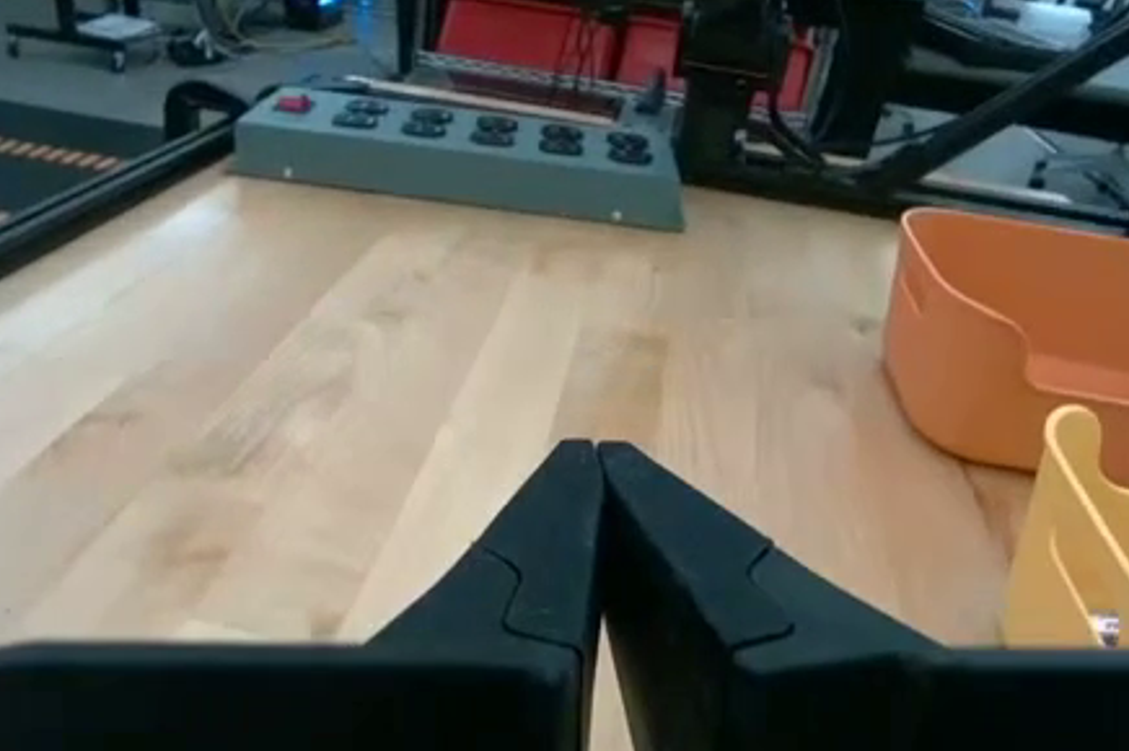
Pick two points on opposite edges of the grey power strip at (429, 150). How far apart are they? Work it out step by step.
Actual span: about 32.7 cm
Edge pixels: (236, 125), (680, 183)
Apparent span = sqrt((680 - 236)^2 + (183 - 125)^2) = 448 px
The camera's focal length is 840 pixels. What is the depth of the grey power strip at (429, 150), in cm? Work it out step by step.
Distance = focal length * actual span / apparent span = 840 * 32.7 / 448 = 61.3 cm
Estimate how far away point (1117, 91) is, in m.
1.039
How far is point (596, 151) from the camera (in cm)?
64.2
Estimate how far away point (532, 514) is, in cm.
8.2
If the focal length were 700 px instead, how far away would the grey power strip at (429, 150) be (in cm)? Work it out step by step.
Distance = focal length * actual span / apparent span = 700 * 32.7 / 448 = 51.1 cm
